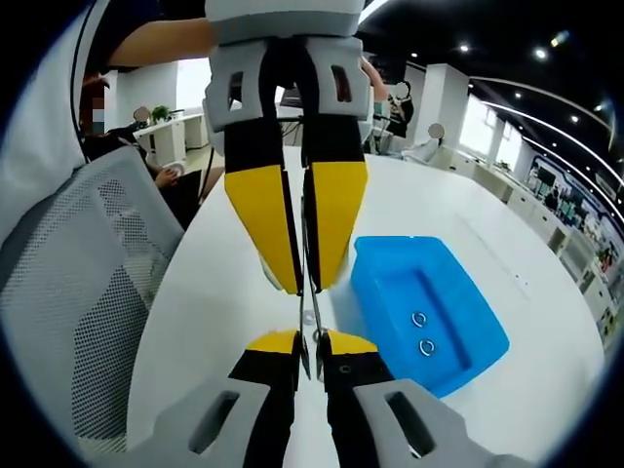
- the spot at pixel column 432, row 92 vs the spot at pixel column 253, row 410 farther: The spot at pixel column 432, row 92
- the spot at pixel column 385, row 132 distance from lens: 2086 mm
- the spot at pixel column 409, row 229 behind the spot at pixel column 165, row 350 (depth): 211 mm
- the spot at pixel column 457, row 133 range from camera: 3159 mm
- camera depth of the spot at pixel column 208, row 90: 66 mm
